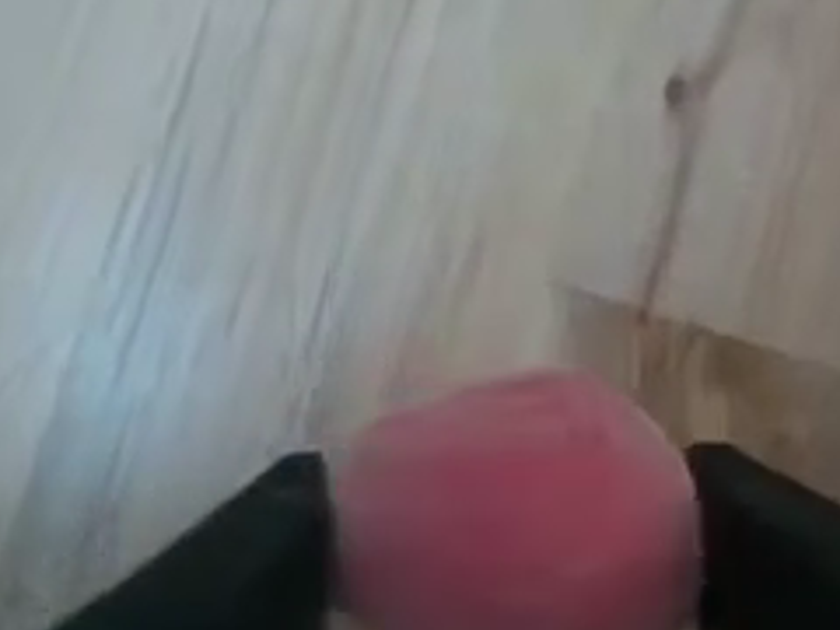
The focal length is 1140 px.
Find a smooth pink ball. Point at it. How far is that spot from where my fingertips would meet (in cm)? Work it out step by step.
Where the fingertips would meet: at (502, 500), depth ≈ 11.0 cm
Smooth pink ball: at (512, 495), depth ≈ 9.1 cm
Forward = object depth − fingertip depth = 9.1 − 11.0 = -1.9 cm
Right of the fingertips ≈ -0.1 cm
Down from the fingertips ≈ -0.4 cm
Straight-line distance = √(forward² + right² + down²) = √((-1.9)² + (-0.1)² + (-0.4)²) = 1.9 cm
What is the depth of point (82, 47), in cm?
12.0
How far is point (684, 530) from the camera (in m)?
0.09
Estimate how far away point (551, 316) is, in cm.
11.8
